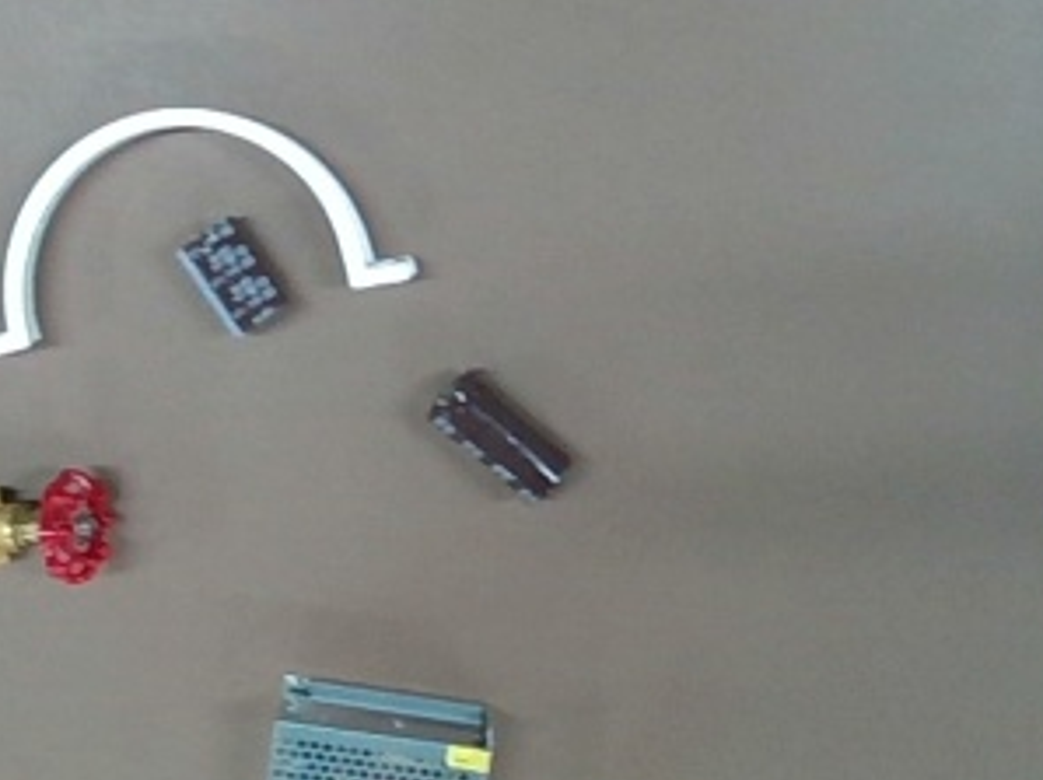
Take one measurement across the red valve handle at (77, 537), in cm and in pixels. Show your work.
Real span ≈ 5.0 cm
Edges: (77, 470), (77, 582)
Span in the image = 582 - 470 = 112 px
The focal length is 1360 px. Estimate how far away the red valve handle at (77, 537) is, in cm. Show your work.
Depth = focal length × real span / span in the image = 1360 × 5.0 / 112 = 60.7 cm
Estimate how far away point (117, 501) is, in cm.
64.3
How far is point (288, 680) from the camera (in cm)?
65.3
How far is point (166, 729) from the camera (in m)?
0.67
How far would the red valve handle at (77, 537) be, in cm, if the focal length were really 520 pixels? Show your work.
Depth = focal length × real span / span in the image = 520 × 5.0 / 112 = 23.2 cm
